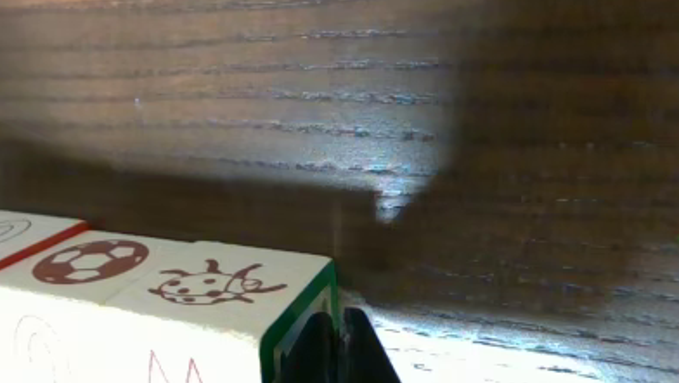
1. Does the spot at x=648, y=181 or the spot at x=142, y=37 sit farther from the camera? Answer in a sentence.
It would be the spot at x=142, y=37.
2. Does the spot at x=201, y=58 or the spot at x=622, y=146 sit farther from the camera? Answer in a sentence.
It would be the spot at x=201, y=58.
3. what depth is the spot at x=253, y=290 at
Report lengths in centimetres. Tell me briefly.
Maybe 9.5 cm.
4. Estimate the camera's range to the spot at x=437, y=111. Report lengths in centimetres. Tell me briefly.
Somewhere near 9.1 cm.
